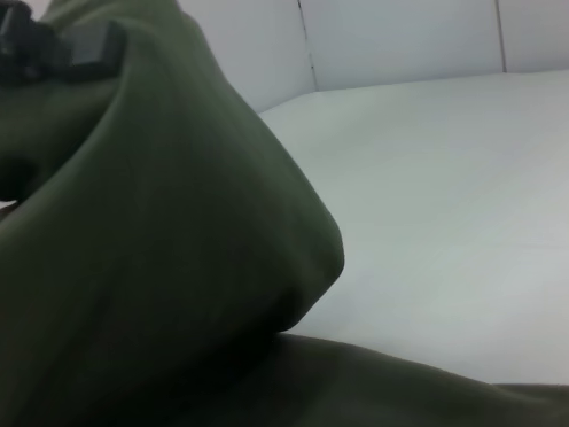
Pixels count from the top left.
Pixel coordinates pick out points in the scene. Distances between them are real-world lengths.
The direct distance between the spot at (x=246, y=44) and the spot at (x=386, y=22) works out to 238 millimeters.
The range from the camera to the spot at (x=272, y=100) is 1238 millimeters.
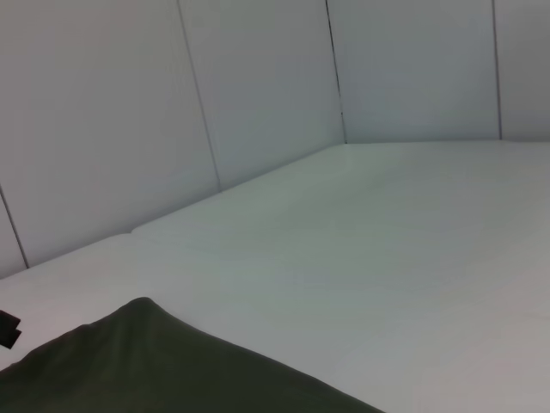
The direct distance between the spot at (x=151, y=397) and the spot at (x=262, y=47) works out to 818 millimeters.
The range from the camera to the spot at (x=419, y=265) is 546 millimeters.
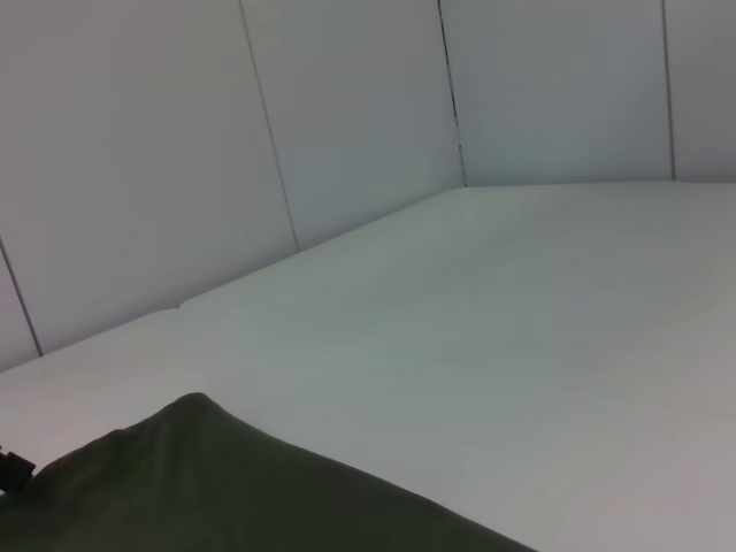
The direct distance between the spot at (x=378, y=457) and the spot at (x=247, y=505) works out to 85 millimeters.
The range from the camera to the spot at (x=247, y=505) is 417 millimeters.
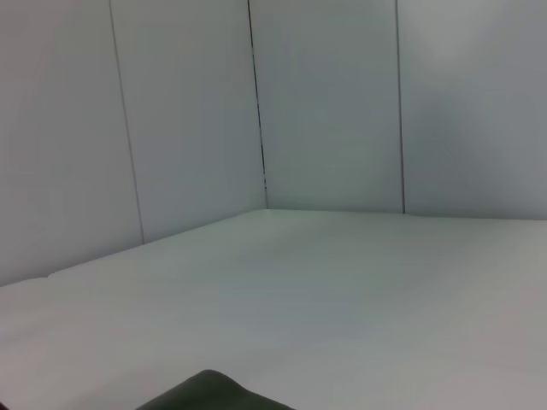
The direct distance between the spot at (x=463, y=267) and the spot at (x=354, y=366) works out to 318 millimeters.
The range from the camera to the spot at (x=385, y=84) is 1046 millimeters.
